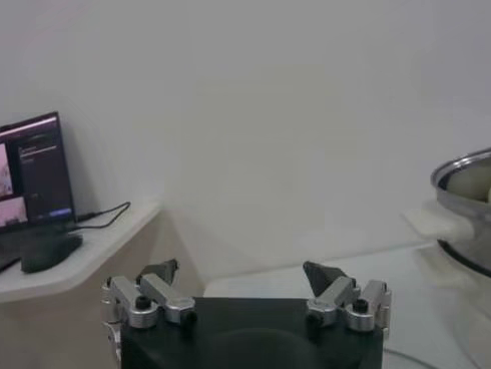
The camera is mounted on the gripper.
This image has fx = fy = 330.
In this image, the depth of the laptop at column 2, row 170 is roughly 30 in.
From the viewpoint of this photo, the handle at column 436, row 223 is 13 in away.
